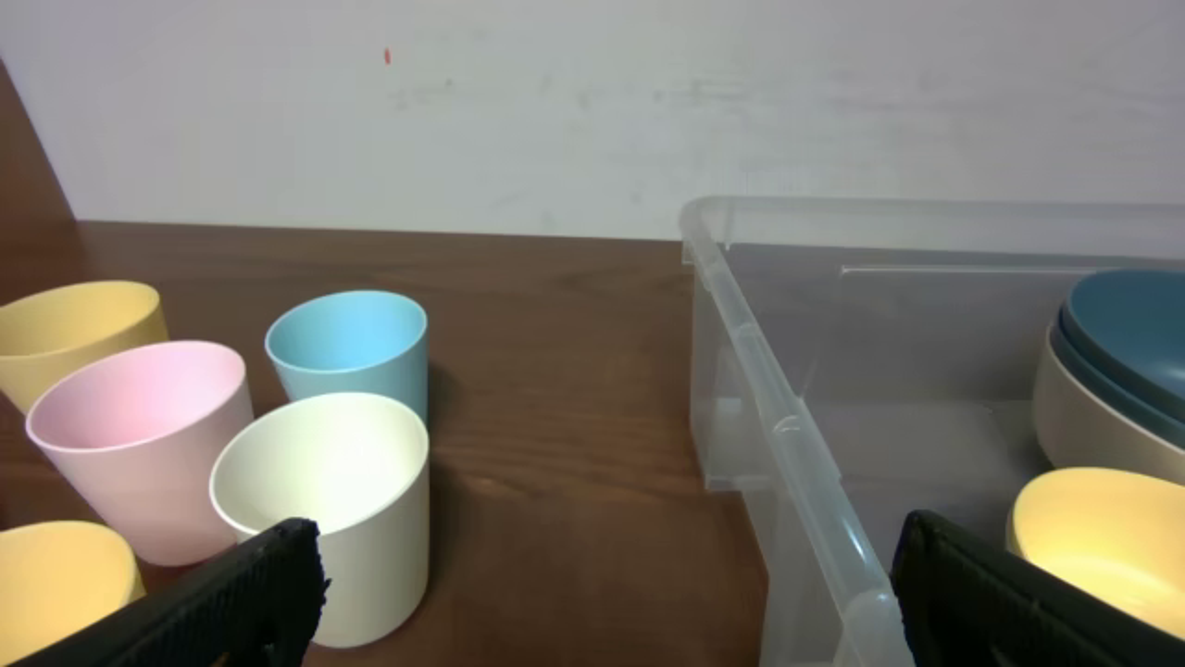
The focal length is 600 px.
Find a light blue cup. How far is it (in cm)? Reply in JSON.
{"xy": [347, 341], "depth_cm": 33.8}
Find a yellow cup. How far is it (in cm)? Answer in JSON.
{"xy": [87, 321], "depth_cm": 32.7}
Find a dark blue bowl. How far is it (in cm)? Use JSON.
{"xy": [1124, 304], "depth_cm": 32.8}
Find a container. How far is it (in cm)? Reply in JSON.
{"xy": [878, 304], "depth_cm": 35.5}
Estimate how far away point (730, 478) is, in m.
0.331
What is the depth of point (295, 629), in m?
0.088
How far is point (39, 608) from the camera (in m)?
0.201
